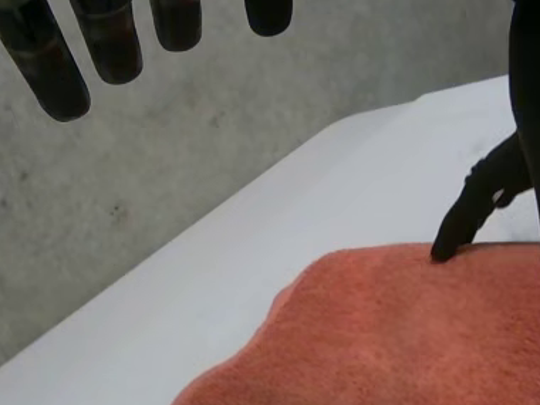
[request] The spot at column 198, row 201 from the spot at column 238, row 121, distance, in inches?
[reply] 5.6 inches.
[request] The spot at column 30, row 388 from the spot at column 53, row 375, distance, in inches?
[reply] 1.0 inches.
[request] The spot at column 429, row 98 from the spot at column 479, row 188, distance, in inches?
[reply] 22.0 inches.
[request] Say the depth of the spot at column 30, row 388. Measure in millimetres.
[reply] 525 millimetres.
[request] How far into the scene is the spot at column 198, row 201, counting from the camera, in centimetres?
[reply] 80.8 centimetres.
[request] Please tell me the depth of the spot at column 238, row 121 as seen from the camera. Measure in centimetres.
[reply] 86.2 centimetres.
